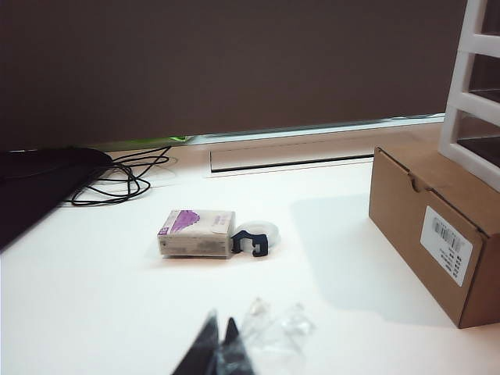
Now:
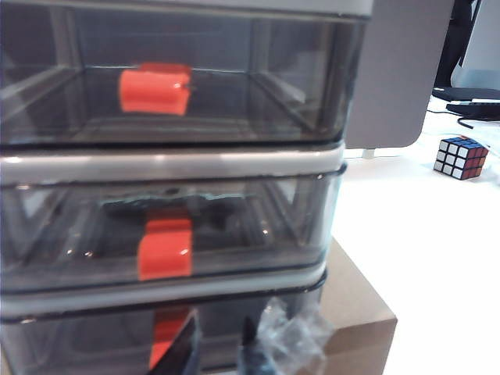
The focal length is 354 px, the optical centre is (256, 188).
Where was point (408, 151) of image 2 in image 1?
out of view
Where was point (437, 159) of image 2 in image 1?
out of view
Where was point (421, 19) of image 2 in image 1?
out of view
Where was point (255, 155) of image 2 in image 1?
out of view
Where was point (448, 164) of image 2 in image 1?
out of view
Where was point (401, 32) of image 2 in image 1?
out of view
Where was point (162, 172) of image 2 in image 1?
out of view
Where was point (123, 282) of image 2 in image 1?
out of view
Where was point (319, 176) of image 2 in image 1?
out of view
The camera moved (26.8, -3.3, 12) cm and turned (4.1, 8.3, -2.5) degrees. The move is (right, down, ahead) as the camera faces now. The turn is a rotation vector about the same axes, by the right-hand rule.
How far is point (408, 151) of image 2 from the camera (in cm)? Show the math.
Match in image 1: out of view, so can't triangulate
Depth by eye ~ 84.2 cm
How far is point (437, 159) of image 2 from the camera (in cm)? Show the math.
Match in image 1: out of view, so can't triangulate
Depth by eye ~ 69.9 cm
